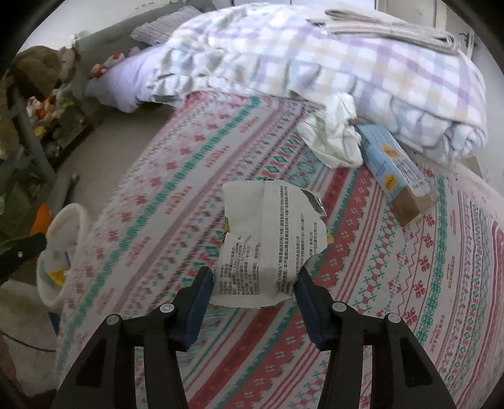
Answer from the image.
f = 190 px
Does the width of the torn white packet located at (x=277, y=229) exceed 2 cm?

Yes.

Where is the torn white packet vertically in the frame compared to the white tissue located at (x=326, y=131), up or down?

down

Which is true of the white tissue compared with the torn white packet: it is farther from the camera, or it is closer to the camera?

farther

